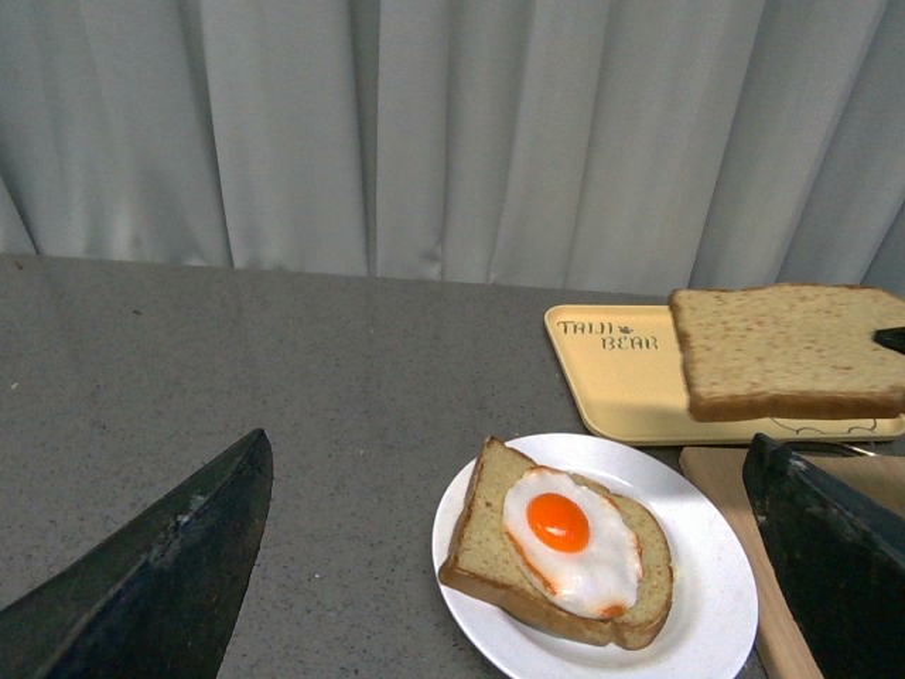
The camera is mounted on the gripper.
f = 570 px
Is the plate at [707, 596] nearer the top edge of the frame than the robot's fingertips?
No.
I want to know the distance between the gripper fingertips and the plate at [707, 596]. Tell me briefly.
From the fingertips, the distance to the plate at [707, 596] comes to 32.1cm.
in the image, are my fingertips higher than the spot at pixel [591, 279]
No.
